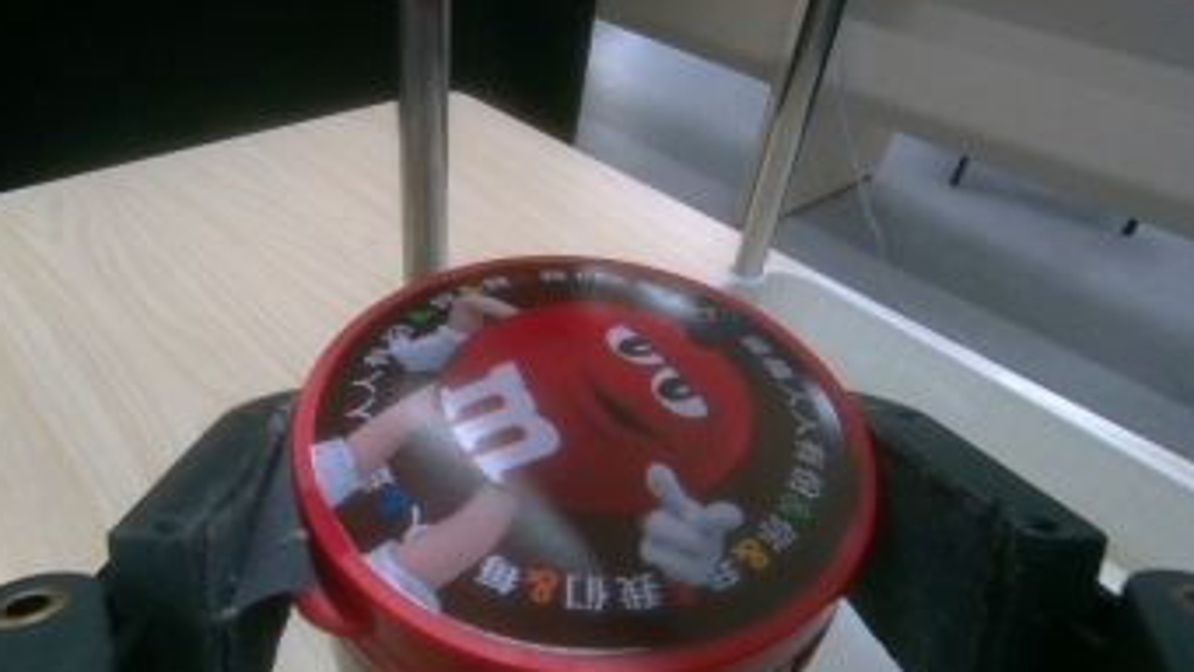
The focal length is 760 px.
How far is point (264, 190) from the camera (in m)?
0.515
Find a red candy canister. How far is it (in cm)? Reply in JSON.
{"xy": [582, 463], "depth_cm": 7.7}
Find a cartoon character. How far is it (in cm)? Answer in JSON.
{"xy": [586, 407], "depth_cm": 8.3}
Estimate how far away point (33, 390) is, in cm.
35.6
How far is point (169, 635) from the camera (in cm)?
6.5
